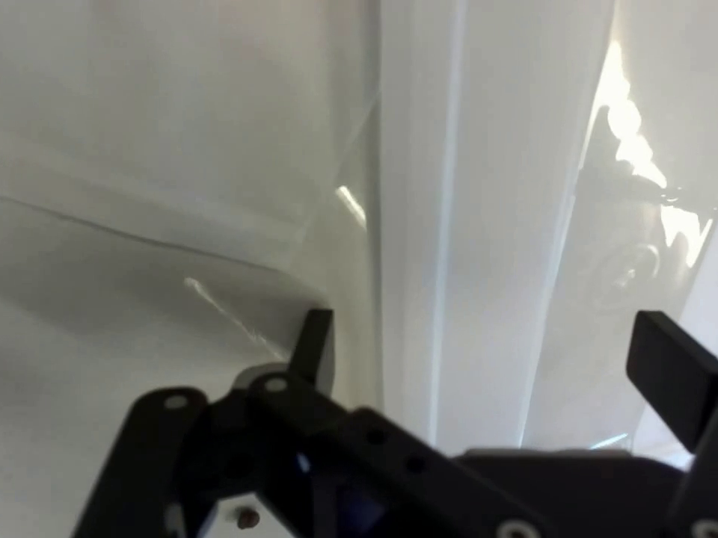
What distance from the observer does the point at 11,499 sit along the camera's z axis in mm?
160

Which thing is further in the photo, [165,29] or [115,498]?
[165,29]

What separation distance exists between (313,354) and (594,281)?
0.11 m

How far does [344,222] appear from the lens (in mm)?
145

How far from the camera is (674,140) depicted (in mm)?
166

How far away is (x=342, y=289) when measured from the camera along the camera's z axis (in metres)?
0.16

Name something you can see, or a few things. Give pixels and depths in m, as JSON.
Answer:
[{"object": "lid", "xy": [501, 187], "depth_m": 0.155}]

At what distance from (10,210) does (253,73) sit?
5.9 cm

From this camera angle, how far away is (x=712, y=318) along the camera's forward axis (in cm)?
22.7

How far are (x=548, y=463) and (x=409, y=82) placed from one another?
8.8 centimetres

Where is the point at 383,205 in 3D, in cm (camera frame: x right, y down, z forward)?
(0.7, -1.7, 14.6)

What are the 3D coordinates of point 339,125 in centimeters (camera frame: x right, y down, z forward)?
(-0.4, -3.4, 13.0)

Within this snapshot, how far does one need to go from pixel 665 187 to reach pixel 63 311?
0.588ft

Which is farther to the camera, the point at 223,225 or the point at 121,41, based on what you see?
the point at 223,225

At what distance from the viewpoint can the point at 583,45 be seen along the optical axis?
139 millimetres

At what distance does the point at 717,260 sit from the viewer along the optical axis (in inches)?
8.12

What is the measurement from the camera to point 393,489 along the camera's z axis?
0.08 m

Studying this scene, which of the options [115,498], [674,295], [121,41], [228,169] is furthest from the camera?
[674,295]
